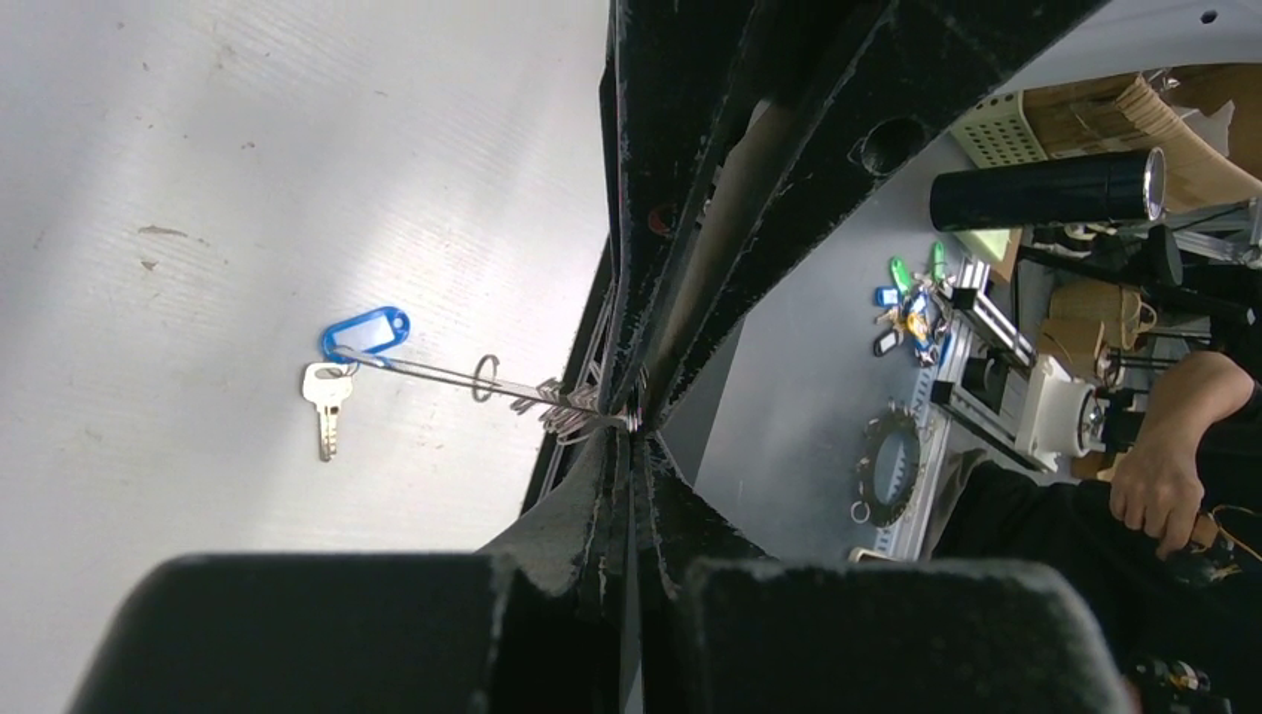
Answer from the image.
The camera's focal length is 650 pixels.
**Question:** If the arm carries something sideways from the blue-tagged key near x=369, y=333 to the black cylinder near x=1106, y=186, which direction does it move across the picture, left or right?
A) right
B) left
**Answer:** A)

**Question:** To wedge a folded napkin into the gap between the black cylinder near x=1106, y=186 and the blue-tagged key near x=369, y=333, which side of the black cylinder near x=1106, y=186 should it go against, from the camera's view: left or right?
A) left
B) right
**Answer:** A)

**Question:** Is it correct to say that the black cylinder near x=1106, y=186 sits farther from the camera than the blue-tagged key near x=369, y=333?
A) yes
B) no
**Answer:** A)

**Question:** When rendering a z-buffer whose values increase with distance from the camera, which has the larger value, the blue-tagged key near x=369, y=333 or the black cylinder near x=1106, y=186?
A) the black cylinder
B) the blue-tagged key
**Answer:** A)

